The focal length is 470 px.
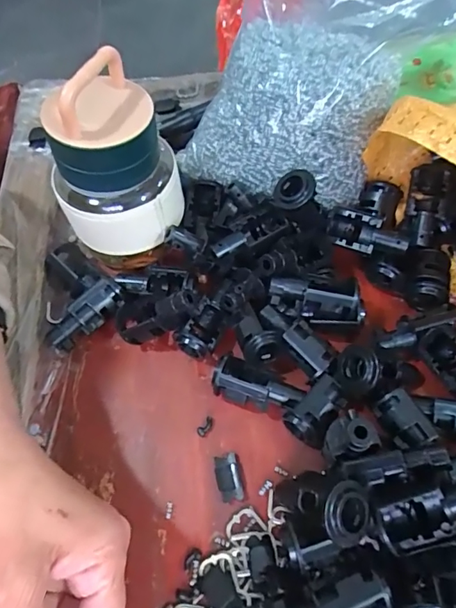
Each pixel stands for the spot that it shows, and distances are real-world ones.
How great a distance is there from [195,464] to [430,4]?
30.7 cm

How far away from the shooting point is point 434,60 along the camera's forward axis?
0.34m

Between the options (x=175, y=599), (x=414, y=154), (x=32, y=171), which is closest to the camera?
(x=175, y=599)

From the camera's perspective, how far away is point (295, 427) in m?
0.26

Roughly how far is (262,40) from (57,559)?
31.3 centimetres

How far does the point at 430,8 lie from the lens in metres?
0.27

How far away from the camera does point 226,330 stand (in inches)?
11.87

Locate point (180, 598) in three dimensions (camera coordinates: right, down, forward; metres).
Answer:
(-0.023, 0.145, 0.241)

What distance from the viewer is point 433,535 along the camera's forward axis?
0.699ft

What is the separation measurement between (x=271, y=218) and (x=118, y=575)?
0.21 metres

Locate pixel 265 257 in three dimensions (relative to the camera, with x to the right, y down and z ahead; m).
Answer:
(0.022, -0.028, 0.270)

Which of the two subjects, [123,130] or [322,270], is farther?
[322,270]

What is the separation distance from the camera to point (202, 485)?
0.872 ft

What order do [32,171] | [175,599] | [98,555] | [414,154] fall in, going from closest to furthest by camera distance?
1. [98,555]
2. [175,599]
3. [414,154]
4. [32,171]

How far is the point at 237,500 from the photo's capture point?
0.26 metres

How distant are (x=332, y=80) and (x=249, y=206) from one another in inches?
3.62

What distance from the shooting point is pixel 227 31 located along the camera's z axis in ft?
1.81

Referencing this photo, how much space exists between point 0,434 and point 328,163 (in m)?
0.23

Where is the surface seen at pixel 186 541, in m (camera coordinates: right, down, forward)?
(-0.021, 0.124, 0.254)

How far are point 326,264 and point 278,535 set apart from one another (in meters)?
0.16

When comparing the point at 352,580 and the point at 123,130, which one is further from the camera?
the point at 123,130

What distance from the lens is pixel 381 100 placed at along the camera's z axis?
0.28 metres
